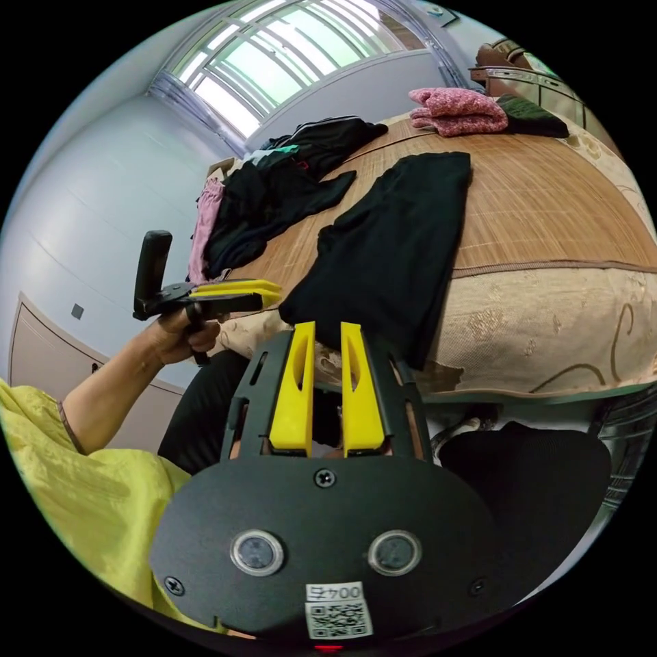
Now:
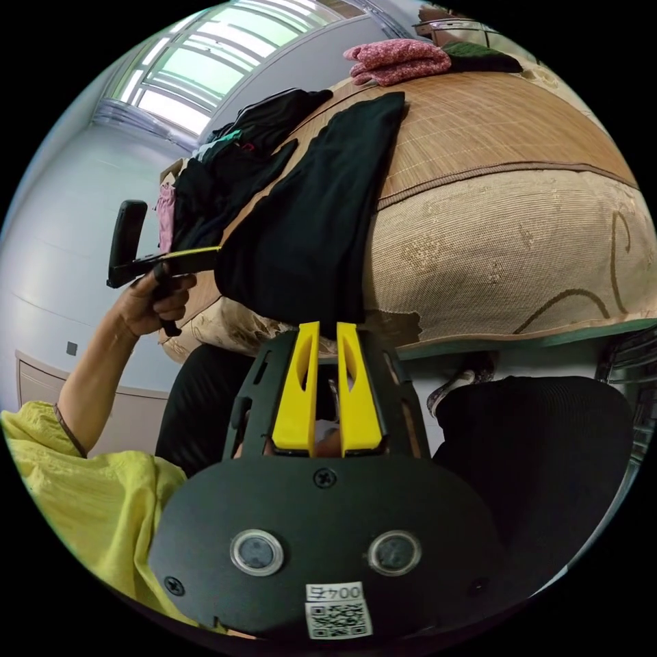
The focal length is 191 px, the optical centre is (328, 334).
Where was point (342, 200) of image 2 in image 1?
[422, 259]
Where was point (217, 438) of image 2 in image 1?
hidden
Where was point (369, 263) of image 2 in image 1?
[441, 323]
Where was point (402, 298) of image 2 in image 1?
[457, 356]
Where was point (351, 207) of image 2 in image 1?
[432, 269]
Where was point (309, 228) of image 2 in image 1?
[389, 277]
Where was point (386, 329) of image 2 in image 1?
[434, 378]
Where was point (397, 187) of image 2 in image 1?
[470, 262]
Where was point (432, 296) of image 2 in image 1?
[480, 358]
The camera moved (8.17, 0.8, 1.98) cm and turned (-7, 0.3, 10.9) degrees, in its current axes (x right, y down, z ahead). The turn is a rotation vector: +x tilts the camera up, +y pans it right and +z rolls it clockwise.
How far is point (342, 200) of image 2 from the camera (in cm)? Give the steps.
In image 1: (422, 259)
Lens distortion: too large to triangulate
Estimated depth ≈ 18.6 cm
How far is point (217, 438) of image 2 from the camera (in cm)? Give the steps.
In image 1: hidden, so can't triangulate
Estimated depth ≈ 34.1 cm
